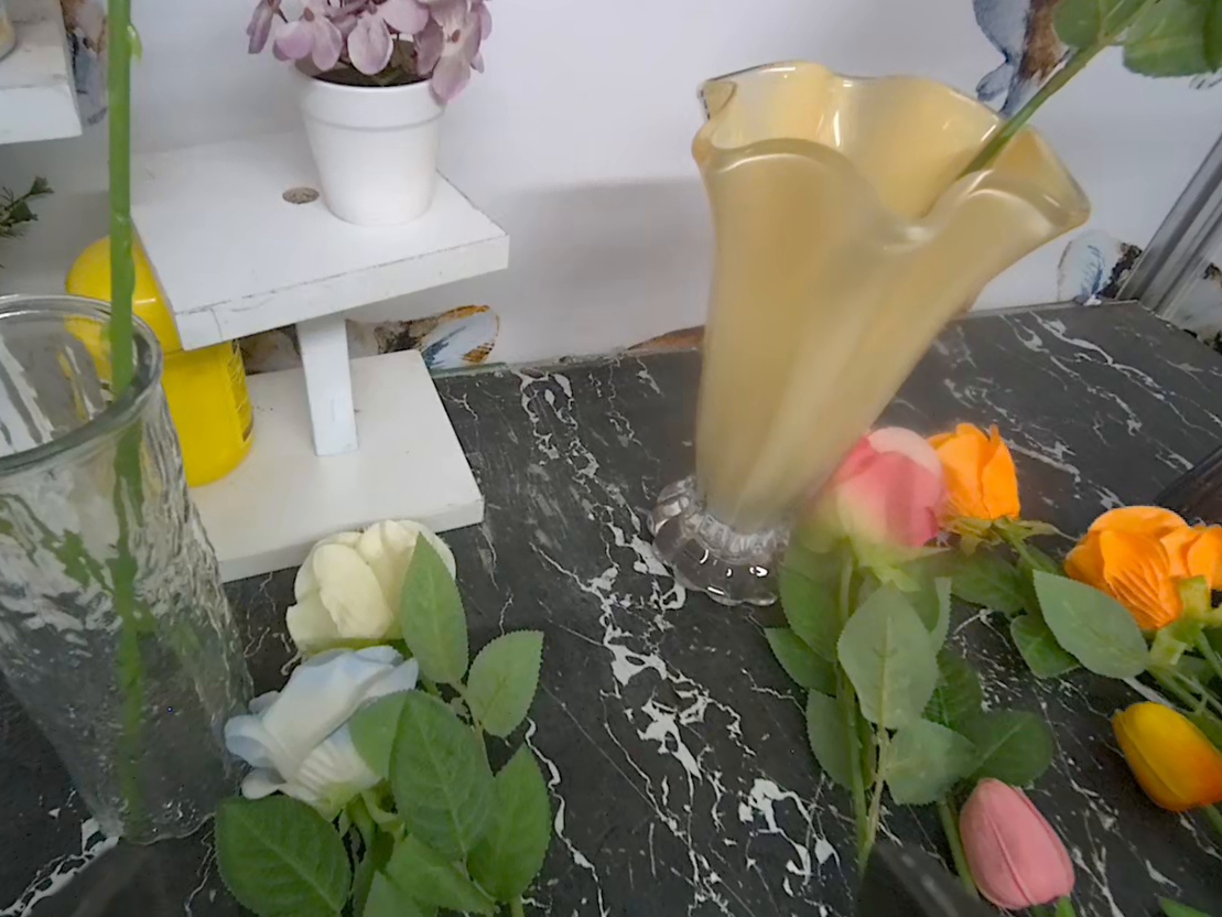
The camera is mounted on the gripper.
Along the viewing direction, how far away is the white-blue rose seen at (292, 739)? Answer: The camera is 28.5 cm from the white-blue rose seen at (292, 739).
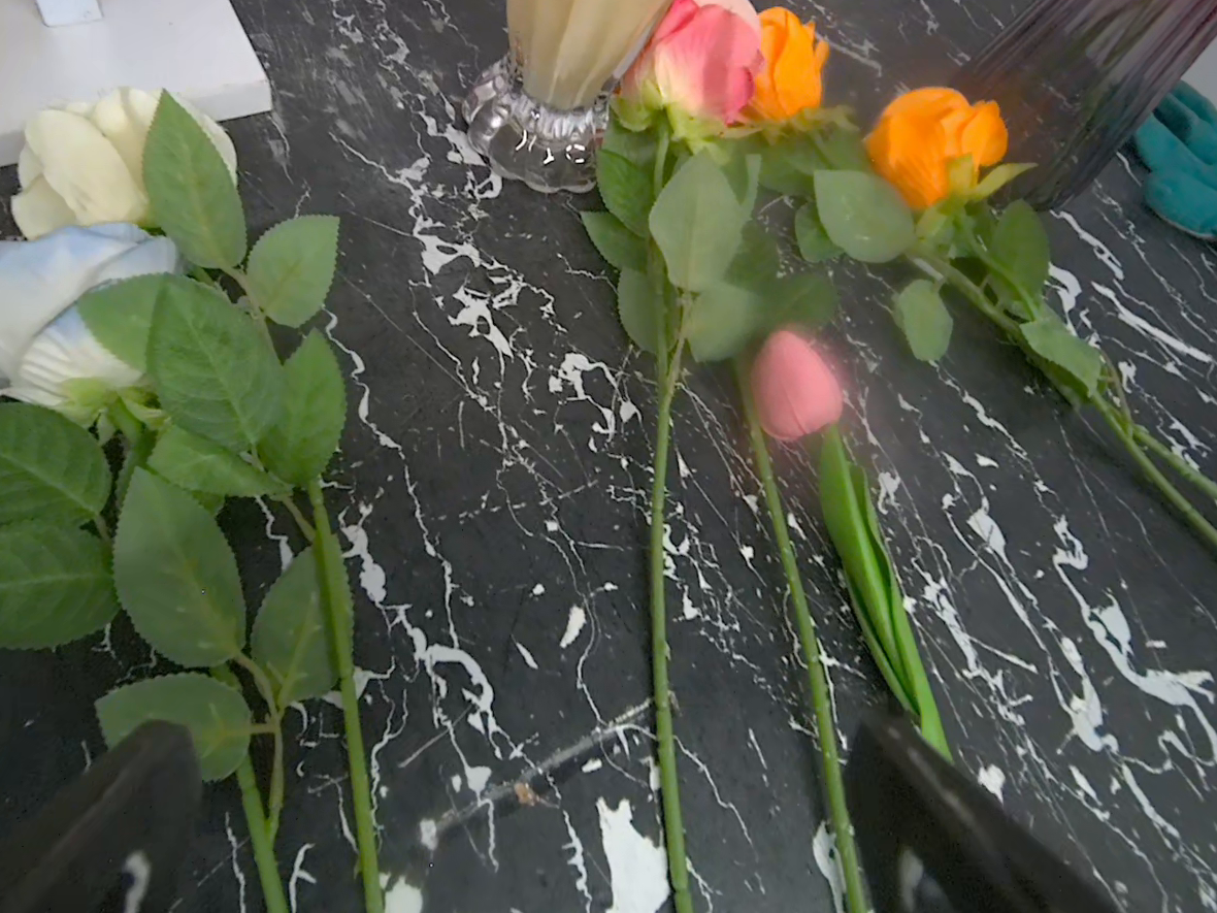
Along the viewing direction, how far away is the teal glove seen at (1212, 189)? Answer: The camera is 46.1 cm from the teal glove seen at (1212, 189).
